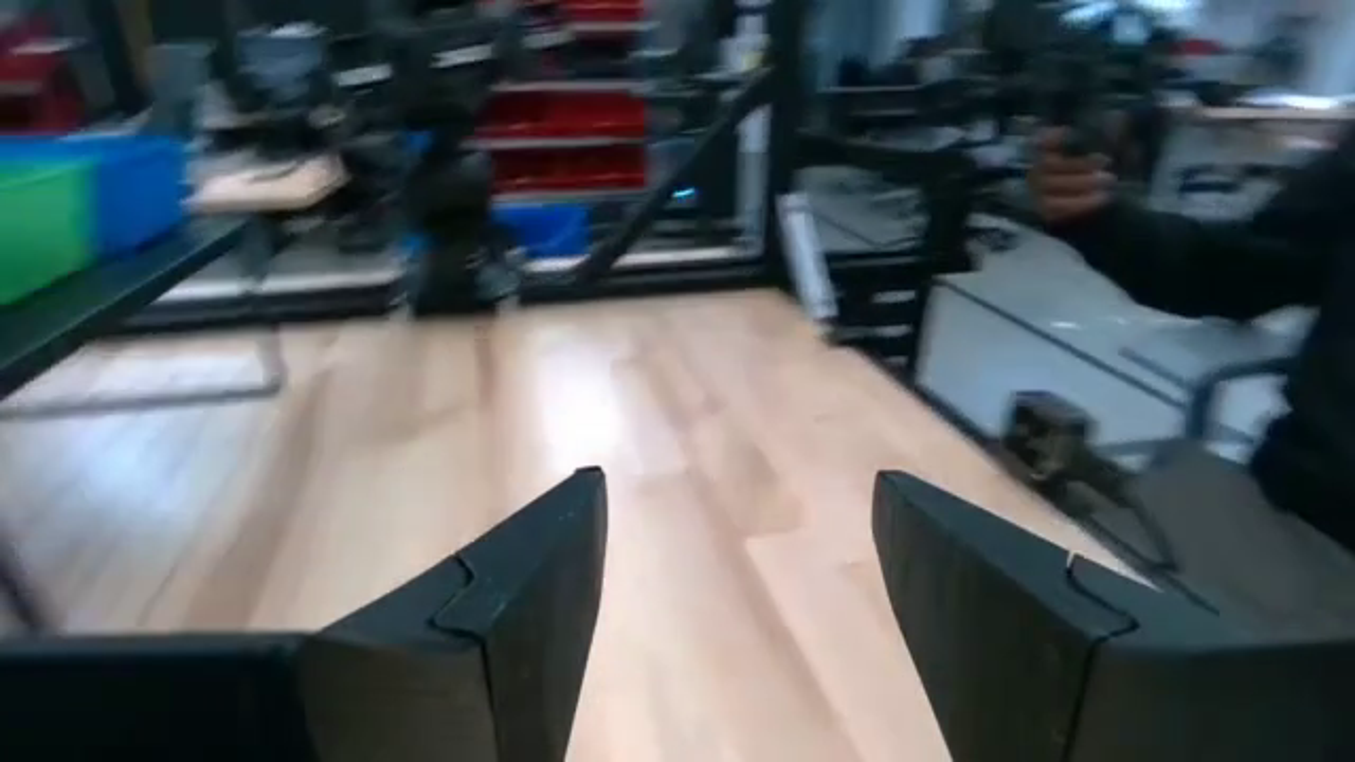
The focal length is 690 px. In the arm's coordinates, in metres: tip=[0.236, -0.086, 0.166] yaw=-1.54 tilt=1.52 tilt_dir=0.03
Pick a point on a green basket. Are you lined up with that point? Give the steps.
Green basket: pixel (49, 187)
Going straight down, the gripper lands: below the picture
Offset right in the picture ≈ -0.343 m
Offset up in the picture ≈ 0.274 m
Picture right, in the arm's axes = (cos(yaw), sin(yaw)) = (cos(-1.54), sin(-1.54)) = (0.031, -1.000)
Picture up, in the arm's axes = (-sin(yaw), cos(yaw)) = (1.000, 0.031)
Move = offset right · picture right + offset up · picture up = -0.343 · (0.031, -1.000) + 0.274 · (1.000, 0.031) = (0.263, 0.351) m
Target = tip + move = (0.236, -0.086) + (0.263, 0.351) = (0.499, 0.265) m
Length of the move = √(0.263² + 0.351²) = 0.439 m
Lined up (within 0.02 m)? 0.439 ≥ 0.02, so no
